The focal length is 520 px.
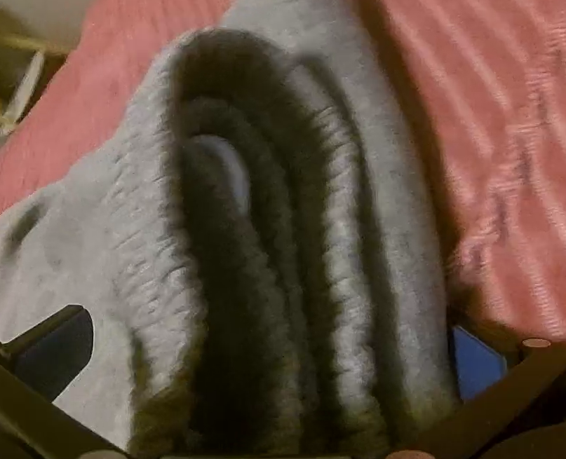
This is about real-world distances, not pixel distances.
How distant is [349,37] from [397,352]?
0.099 meters

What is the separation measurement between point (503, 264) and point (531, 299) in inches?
0.48

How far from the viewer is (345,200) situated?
0.452 feet

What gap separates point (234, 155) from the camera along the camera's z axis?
0.473 feet

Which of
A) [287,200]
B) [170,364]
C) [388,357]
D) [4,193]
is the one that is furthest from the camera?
[4,193]

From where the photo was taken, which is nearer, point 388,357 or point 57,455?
point 57,455

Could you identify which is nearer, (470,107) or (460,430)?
(460,430)

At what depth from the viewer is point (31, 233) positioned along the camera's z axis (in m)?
0.284

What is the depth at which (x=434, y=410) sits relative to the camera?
0.372 ft

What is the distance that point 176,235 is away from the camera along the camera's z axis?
4.29 inches

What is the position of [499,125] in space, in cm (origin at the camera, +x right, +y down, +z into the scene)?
(6.0, -2.8, 13.4)

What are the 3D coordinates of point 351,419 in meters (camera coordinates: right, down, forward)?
(0.016, 0.046, 0.119)

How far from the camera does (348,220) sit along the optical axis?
136 millimetres

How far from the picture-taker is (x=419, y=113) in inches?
6.14

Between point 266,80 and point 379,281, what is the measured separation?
0.213ft

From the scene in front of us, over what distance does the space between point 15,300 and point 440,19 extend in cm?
27.5

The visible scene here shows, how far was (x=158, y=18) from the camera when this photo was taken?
0.328 m

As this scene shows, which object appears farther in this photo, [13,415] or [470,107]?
[470,107]

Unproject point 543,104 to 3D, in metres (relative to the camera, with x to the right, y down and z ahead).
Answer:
(0.070, -0.032, 0.125)

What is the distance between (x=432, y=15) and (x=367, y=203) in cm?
7.3

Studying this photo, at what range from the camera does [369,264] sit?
0.437 ft

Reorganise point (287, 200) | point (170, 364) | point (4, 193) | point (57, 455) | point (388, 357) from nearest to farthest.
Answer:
point (57, 455) < point (170, 364) < point (388, 357) < point (287, 200) < point (4, 193)

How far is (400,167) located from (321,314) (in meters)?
0.045
